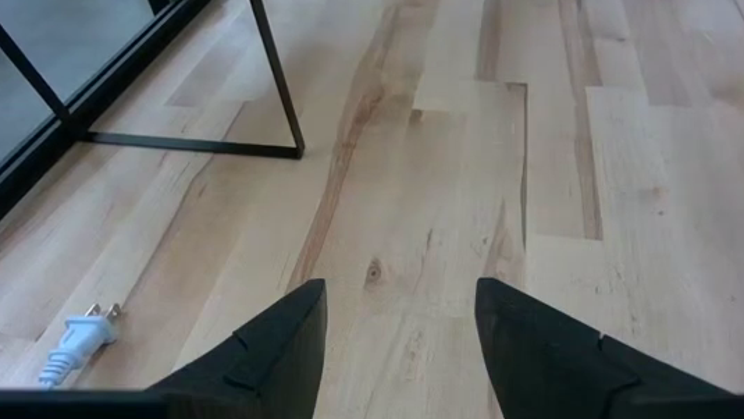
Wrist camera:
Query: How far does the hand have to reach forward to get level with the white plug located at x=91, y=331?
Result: 10.2 cm
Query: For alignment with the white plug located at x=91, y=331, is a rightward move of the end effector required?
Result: No
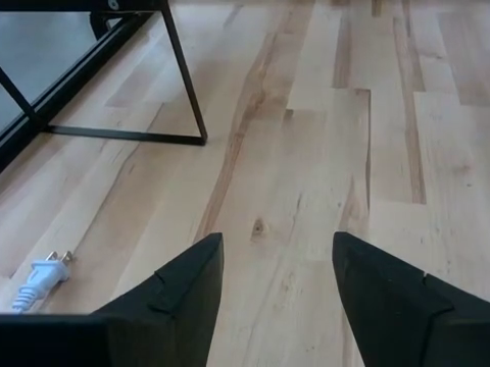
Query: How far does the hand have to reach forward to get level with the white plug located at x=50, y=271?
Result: 10.3 cm
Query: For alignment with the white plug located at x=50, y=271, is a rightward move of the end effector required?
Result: No
